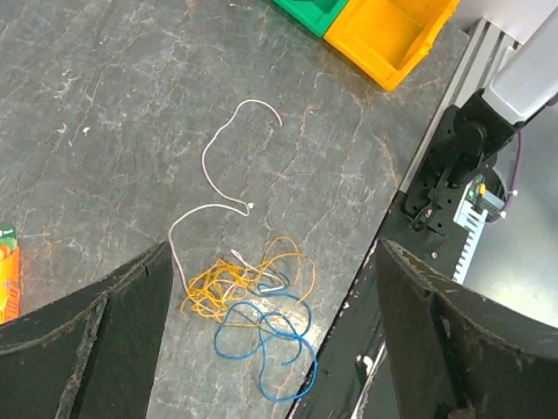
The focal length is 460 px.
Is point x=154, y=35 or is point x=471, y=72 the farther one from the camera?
point x=471, y=72
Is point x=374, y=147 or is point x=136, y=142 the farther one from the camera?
point x=374, y=147
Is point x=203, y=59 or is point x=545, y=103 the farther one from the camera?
point x=203, y=59
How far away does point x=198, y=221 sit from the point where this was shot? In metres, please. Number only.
0.511
